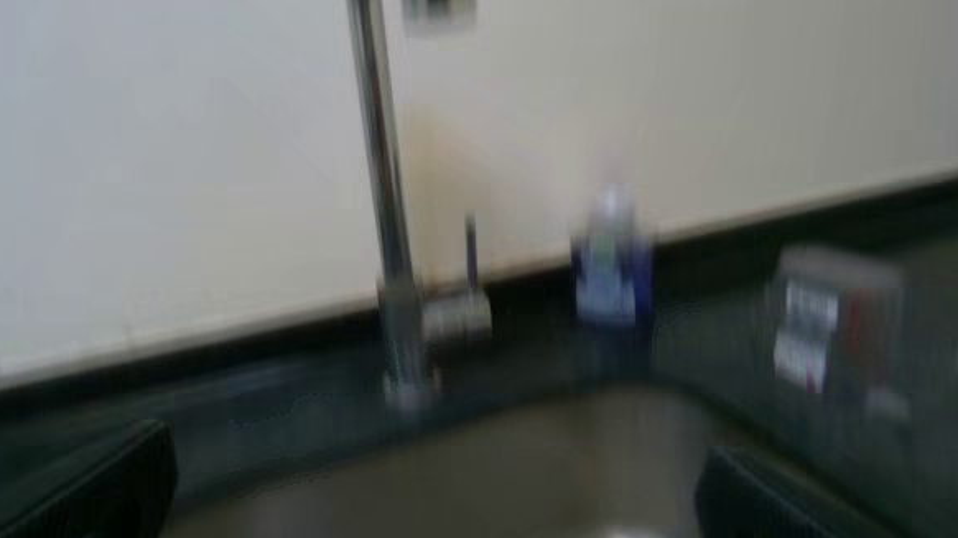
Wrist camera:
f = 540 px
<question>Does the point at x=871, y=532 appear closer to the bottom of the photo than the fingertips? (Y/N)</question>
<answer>Y</answer>
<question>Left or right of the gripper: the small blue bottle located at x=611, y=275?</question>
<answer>right</answer>
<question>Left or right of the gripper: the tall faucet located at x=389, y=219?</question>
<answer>left</answer>
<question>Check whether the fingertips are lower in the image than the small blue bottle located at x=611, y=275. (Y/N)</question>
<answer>Y</answer>
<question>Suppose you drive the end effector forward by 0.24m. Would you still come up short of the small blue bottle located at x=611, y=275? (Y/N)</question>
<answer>Y</answer>
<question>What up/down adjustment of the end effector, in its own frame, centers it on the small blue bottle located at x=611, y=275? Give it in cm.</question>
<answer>16.4 down</answer>
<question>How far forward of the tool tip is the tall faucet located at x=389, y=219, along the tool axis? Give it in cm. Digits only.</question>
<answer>29.9</answer>
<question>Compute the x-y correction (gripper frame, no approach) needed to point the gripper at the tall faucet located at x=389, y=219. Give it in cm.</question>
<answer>4.0 left, 8.1 down</answer>
